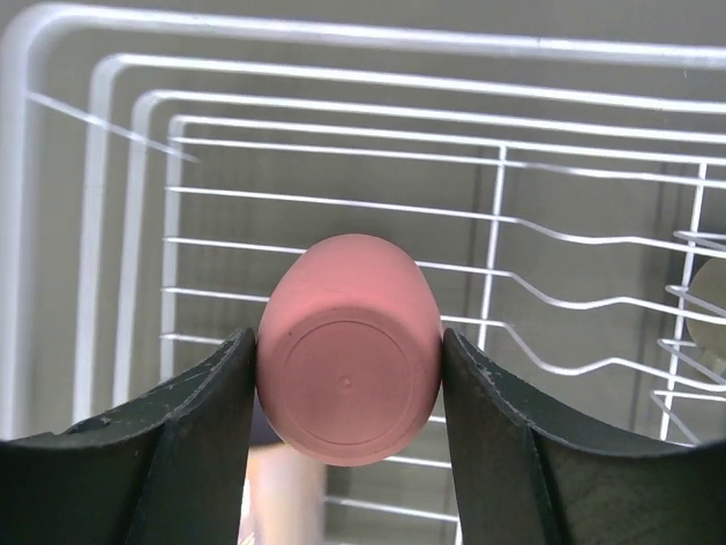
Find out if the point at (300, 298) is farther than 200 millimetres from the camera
Nope.
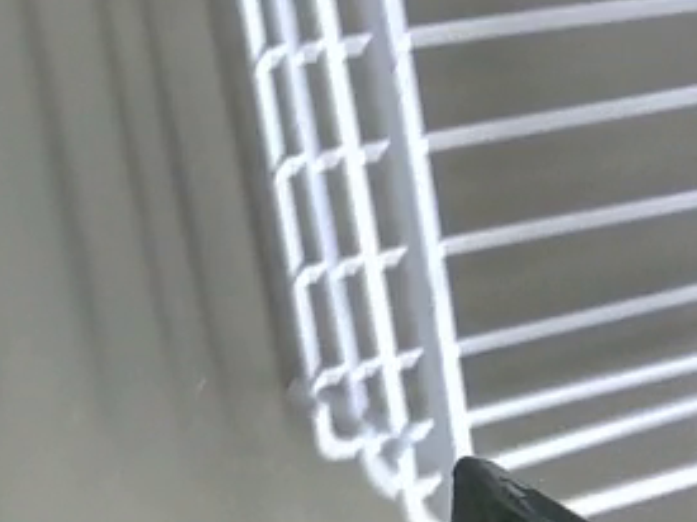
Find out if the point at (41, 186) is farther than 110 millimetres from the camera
Yep.
